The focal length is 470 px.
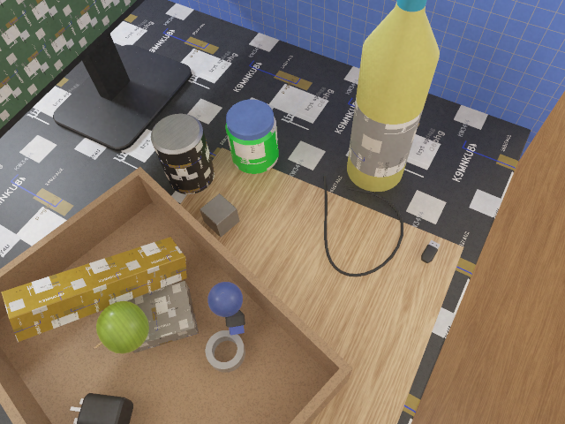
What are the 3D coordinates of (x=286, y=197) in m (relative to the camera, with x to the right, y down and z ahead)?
(0.006, -0.023, 0.724)

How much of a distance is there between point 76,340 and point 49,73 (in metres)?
0.38

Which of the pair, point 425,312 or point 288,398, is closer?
point 288,398

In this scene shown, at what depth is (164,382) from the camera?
588 millimetres

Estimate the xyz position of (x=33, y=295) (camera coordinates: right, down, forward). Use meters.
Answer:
(-0.282, 0.095, 0.529)

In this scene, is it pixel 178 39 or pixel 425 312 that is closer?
pixel 425 312

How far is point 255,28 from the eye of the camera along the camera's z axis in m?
0.92

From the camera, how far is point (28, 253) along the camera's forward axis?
23.91 inches

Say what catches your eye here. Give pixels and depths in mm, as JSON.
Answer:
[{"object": "can", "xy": [184, 153], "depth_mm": 643}, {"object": "monitor", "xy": [25, 58], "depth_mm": 633}, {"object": "box", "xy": [167, 314], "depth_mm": 604}, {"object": "jar", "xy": [252, 136], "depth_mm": 668}]

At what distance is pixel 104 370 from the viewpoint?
598mm

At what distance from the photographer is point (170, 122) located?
2.183ft

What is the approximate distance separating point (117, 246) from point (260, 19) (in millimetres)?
507

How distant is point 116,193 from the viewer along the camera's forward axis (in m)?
0.65

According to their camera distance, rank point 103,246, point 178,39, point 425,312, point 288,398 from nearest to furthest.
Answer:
1. point 288,398
2. point 425,312
3. point 103,246
4. point 178,39

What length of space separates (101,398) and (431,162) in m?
0.57

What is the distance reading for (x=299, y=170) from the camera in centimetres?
74.9

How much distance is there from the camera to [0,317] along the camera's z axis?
636 millimetres

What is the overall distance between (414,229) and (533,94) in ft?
0.93
